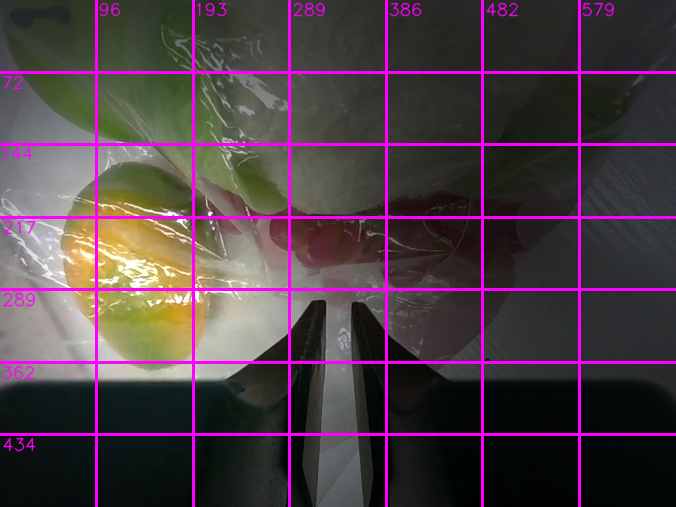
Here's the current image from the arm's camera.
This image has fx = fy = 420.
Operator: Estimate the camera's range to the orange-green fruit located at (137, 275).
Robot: 6.9 inches
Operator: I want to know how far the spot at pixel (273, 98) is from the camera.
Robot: 3.7 inches
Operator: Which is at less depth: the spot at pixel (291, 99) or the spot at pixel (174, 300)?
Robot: the spot at pixel (291, 99)
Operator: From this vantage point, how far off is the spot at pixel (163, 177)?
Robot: 6.8 inches
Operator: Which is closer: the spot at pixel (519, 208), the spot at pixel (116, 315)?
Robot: the spot at pixel (519, 208)
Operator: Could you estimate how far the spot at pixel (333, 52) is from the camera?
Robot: 3.4 inches
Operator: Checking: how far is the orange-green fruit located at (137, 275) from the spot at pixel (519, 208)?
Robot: 6.1 inches
